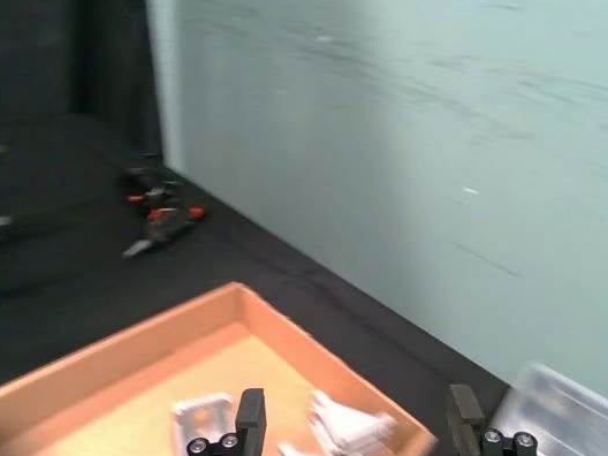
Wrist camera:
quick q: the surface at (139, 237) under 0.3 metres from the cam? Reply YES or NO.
NO
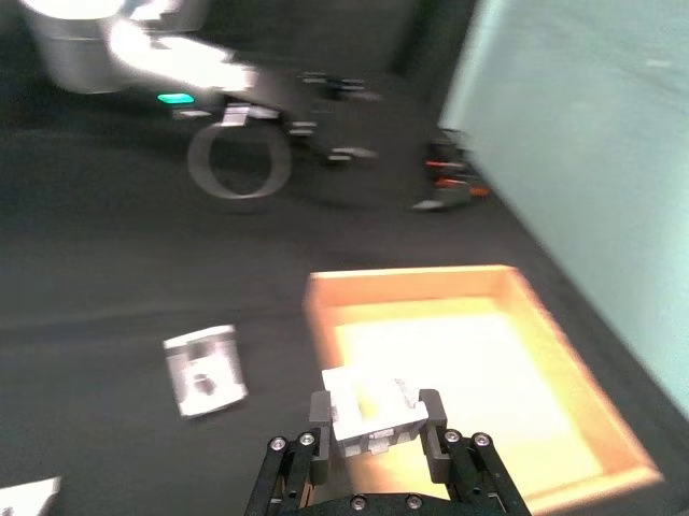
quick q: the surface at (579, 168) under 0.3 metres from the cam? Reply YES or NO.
NO
